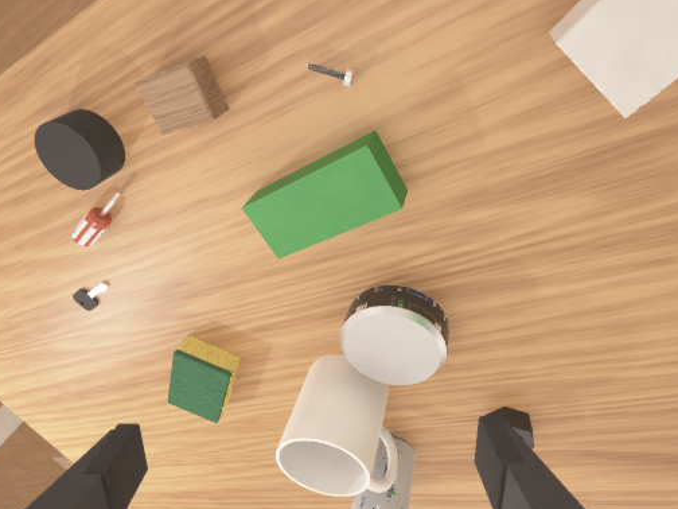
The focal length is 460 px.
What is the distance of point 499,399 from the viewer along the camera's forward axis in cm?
40.0

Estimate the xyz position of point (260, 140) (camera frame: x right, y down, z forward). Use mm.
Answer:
(-54, -78, 321)

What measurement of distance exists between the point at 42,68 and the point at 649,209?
1.368 ft

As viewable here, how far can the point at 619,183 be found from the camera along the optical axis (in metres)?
0.274

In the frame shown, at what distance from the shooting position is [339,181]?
11.48 inches

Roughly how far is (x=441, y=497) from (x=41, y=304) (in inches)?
19.42

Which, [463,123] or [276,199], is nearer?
[463,123]

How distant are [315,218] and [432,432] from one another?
0.883 ft

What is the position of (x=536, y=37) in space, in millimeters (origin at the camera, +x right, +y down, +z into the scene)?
(105, -115, 245)

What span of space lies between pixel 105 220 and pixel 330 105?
0.219 meters

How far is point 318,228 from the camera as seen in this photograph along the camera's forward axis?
316 mm

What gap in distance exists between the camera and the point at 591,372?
357 mm

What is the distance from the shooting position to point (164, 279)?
0.423 m

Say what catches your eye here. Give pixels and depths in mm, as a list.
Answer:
- bolt [334, 73]: 277 mm
- mug [341, 423]: 359 mm
- block [327, 197]: 300 mm
- cap [80, 148]: 327 mm
- can [396, 334]: 341 mm

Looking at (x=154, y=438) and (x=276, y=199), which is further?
(x=154, y=438)

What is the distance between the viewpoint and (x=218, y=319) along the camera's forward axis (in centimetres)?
43.6

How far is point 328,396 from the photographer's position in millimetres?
380
